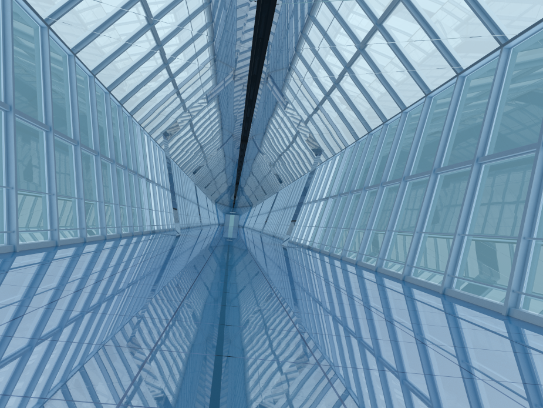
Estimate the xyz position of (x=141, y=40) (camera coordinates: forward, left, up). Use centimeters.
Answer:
(948, 260, 315)

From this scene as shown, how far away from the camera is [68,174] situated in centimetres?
2676

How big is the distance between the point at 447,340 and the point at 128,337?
269 centimetres

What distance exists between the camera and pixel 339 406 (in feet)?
8.96

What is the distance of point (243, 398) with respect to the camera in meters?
2.70

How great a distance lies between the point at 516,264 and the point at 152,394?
5688 mm

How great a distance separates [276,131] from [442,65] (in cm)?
735

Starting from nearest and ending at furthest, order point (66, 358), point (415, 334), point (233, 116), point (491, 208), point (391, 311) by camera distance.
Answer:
1. point (66, 358)
2. point (415, 334)
3. point (391, 311)
4. point (233, 116)
5. point (491, 208)

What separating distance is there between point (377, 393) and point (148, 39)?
26.4ft

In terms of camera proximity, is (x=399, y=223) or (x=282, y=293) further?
(x=399, y=223)

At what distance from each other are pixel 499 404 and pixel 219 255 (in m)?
9.93

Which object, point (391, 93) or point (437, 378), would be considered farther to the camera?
point (391, 93)

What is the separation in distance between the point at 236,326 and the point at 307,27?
15.0 ft

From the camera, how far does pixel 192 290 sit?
6.14 m

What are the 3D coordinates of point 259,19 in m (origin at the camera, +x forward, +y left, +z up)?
(7.12, 0.19, 2.70)

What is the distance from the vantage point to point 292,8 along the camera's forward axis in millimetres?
6389

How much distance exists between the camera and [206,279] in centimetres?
739

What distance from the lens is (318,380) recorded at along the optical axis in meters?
3.12

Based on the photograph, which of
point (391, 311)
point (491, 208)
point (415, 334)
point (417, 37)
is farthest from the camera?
point (491, 208)

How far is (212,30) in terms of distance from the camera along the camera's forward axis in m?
7.78

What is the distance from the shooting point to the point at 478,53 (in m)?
9.57

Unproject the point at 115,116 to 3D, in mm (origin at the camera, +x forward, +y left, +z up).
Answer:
(32216, 10153, 5476)

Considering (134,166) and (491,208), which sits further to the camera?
(491,208)
